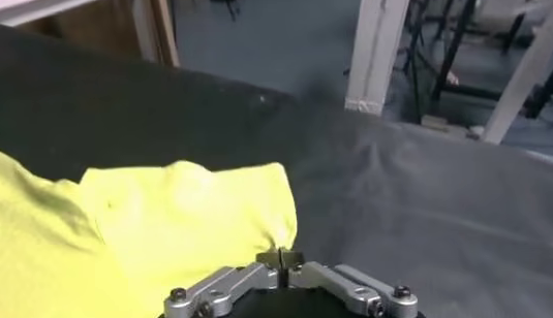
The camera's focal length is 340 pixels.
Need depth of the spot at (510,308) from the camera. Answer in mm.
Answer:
220 mm from the camera.
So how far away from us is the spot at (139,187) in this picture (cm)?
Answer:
Roughly 27.6 cm.
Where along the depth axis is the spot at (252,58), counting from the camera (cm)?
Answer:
I'd estimate 268.0 cm.
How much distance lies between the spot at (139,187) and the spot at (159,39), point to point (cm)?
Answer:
~97.8 cm
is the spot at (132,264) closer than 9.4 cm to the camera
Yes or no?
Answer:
no
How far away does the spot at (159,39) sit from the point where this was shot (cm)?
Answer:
Roughly 112.0 cm.
